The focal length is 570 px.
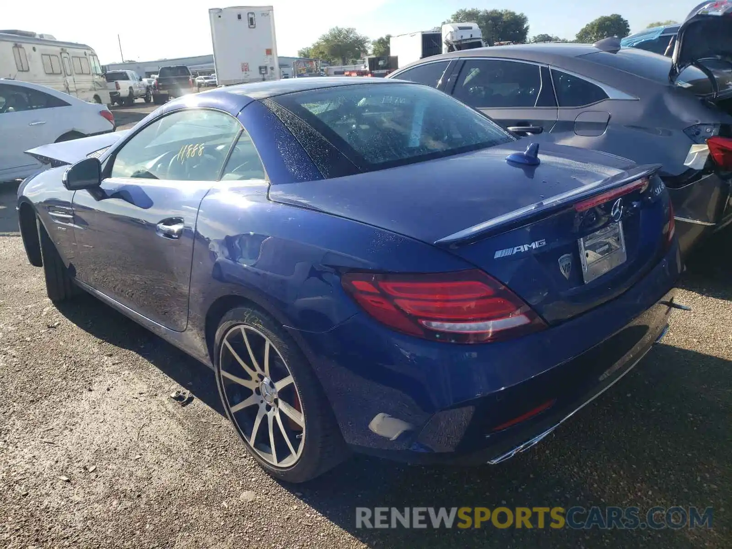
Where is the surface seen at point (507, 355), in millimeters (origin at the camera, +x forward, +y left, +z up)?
(1728, -426, -245)

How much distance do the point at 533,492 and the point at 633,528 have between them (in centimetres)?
36

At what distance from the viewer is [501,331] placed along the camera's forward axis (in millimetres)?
1731

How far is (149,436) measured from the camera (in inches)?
108

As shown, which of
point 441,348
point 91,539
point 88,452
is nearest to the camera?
point 441,348

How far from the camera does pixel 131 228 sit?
2922 mm

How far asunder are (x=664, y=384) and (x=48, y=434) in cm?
303

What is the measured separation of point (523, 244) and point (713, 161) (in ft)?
7.56

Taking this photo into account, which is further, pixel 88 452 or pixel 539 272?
pixel 88 452

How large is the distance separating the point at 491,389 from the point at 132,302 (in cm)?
225

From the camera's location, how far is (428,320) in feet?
5.66

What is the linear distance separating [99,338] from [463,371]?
2.91 m

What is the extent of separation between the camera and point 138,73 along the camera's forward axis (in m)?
68.9

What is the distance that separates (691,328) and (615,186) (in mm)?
1740

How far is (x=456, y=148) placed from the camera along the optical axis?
2.66 m

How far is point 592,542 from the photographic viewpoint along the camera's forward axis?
1984 mm

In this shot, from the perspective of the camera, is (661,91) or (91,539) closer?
(91,539)

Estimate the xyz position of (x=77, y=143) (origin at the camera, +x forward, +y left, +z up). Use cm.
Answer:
(503, 253, 115)

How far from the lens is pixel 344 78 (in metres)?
3.21

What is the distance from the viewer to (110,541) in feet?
7.02

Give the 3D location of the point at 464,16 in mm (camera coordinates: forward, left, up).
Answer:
(77750, -13362, 34940)

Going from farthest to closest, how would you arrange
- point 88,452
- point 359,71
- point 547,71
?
point 359,71
point 547,71
point 88,452

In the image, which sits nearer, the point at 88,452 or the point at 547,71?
the point at 88,452
